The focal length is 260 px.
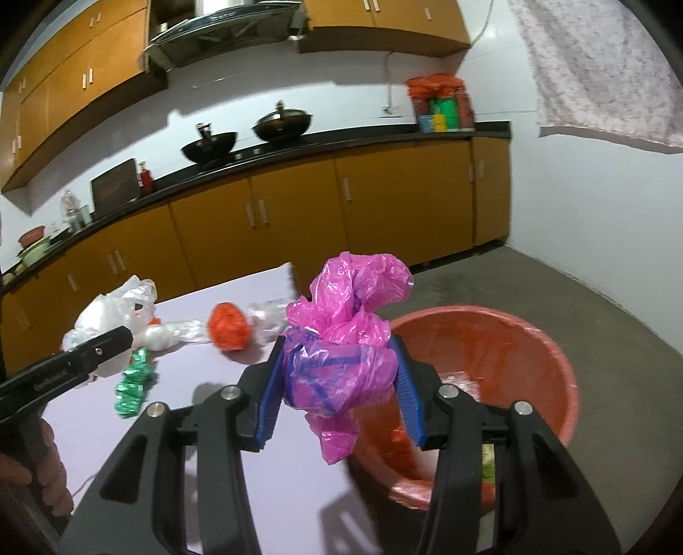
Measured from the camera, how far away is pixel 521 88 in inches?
36.75

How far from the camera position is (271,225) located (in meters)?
1.102

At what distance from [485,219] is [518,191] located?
31.3 cm

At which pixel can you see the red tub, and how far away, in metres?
(550,349), 0.236 metres

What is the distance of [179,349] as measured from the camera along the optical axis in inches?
14.25

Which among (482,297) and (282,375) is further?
(482,297)

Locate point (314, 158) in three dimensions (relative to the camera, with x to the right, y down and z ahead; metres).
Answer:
(-0.109, -0.511, 1.033)

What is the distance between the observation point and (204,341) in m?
0.369

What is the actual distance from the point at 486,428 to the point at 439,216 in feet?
4.564

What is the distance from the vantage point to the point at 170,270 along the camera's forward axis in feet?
3.408

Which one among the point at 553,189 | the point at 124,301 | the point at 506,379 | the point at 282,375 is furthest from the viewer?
the point at 553,189

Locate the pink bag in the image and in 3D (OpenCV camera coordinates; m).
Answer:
(341, 341), at (0.001, 0.028, 0.115)

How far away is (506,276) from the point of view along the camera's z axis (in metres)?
1.235

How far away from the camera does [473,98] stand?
4.369 ft

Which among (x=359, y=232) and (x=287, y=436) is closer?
(x=287, y=436)

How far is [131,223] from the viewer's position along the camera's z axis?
35.14 inches

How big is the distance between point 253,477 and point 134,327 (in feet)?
0.534

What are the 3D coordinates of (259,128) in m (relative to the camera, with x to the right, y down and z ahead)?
(-0.403, -0.752, 1.120)

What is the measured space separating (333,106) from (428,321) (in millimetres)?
1584
